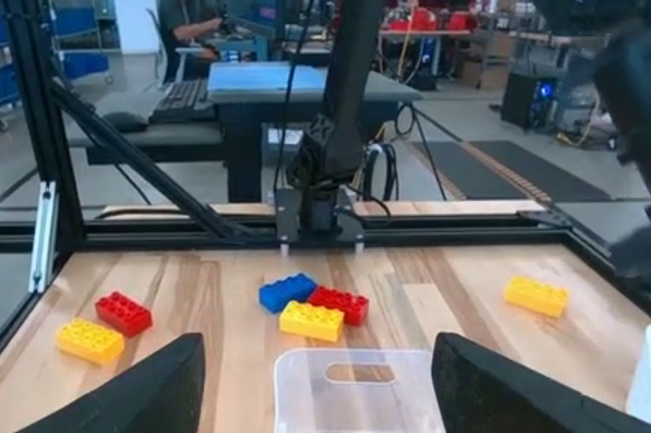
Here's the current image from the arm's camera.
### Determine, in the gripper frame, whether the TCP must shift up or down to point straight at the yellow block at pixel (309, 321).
It's down in the gripper's frame.

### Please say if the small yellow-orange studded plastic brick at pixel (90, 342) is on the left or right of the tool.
Left!

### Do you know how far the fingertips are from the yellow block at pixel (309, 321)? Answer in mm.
416 millimeters away.

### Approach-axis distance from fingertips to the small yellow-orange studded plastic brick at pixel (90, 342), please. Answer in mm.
That'd be 339 millimeters.

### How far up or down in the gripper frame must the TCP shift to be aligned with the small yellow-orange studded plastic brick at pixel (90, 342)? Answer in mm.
Shift 187 millimeters down.

